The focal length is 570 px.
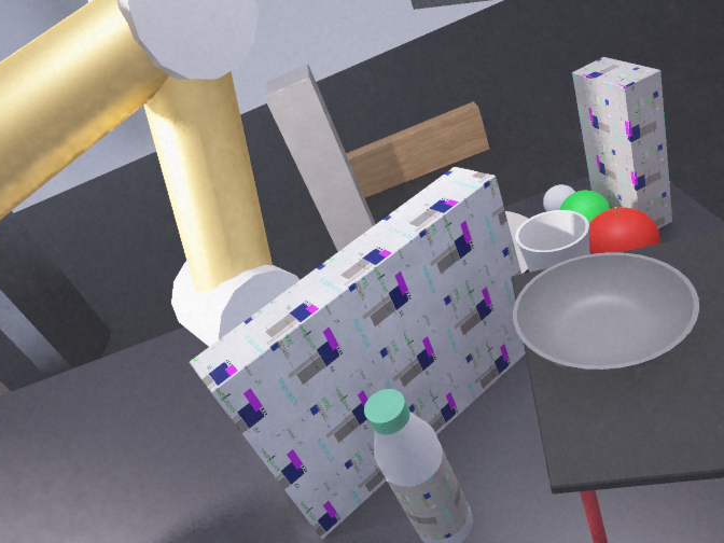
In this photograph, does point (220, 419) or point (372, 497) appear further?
point (220, 419)

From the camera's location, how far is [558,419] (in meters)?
0.374

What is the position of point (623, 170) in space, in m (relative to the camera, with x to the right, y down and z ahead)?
(0.289, -0.112, 0.642)

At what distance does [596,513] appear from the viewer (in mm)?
379

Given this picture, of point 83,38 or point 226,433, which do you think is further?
point 226,433

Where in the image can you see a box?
[625, 136]

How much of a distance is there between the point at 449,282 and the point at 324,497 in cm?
21.7

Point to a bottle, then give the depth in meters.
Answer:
(417, 470), 0.405 meters

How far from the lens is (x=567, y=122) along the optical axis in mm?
2632

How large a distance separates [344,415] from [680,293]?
0.876 ft

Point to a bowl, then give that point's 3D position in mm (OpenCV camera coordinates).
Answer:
[606, 312], at (179, 31, 425)

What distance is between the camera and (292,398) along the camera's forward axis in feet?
1.444

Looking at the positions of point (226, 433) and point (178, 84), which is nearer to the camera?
point (178, 84)

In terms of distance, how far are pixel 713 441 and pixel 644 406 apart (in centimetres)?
4.0

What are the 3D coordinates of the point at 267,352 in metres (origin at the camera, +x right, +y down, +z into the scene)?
(-0.070, 0.060, 0.414)

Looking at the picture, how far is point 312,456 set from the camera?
18.53 inches

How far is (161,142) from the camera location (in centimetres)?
50.2

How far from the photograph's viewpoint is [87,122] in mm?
422

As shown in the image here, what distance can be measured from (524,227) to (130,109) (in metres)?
0.405

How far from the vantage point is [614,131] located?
622mm
